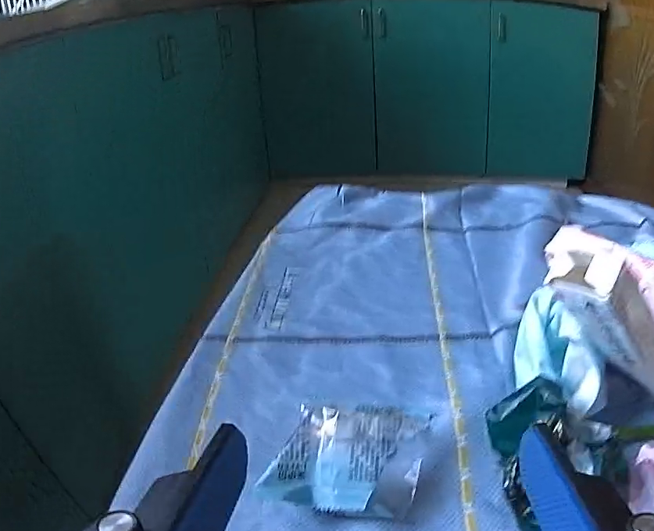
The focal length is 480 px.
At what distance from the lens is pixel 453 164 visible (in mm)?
1775

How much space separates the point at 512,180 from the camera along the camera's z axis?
177.5 centimetres

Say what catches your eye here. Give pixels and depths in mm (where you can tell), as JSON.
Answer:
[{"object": "long carton", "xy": [627, 331], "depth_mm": 187}, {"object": "blue cloth", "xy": [369, 308], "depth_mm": 375}, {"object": "clear snack wrapper", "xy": [346, 460]}, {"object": "dark green foil wrapper", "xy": [514, 425]}]

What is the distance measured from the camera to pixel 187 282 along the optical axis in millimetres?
1135

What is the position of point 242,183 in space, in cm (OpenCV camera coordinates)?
(-27.9, -27.1, 154.6)

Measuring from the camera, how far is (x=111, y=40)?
0.76 meters

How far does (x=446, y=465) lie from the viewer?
0.24 m

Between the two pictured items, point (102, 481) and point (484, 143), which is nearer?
point (102, 481)

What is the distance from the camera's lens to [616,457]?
0.18 metres

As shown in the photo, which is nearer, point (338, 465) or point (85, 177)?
point (338, 465)

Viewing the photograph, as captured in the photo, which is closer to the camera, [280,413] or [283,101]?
[280,413]

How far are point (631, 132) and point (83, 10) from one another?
1.55 m

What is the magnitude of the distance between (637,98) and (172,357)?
1561 mm

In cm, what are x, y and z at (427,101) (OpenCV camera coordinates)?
(35.5, -60.6, 166.4)

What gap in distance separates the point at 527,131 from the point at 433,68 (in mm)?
430

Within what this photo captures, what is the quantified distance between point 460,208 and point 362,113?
1323 mm

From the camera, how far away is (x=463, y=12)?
1477 millimetres

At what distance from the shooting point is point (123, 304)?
2.785 ft
